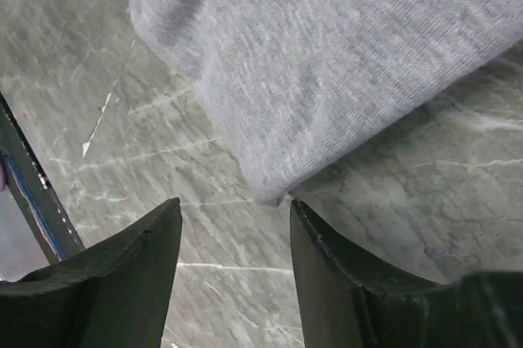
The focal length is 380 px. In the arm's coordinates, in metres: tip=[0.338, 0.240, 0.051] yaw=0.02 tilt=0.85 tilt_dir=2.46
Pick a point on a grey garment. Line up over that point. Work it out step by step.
Grey garment: pixel (309, 39)
Going straight down, the gripper lands at: (285, 183)
Offset right in the picture ~ 0.025 m
Offset up in the picture ~ 0.065 m
Picture right, in the arm's axes = (cos(yaw), sin(yaw)) = (cos(0.02), sin(0.02)) = (1.000, 0.020)
Picture up, in the arm's axes = (-sin(yaw), cos(yaw)) = (-0.020, 1.000)
Move = offset right * picture right + offset up * picture up = 0.025 * (1.000, 0.020) + 0.065 * (-0.020, 1.000) = (0.024, 0.066) m
Goal = tip + move = (0.338, 0.240) + (0.024, 0.066) = (0.362, 0.306) m
Distance to move = sqrt(0.024**2 + 0.066**2) = 0.070 m
Already lined up (within 0.02 m)? 0.070 >= 0.02, so no
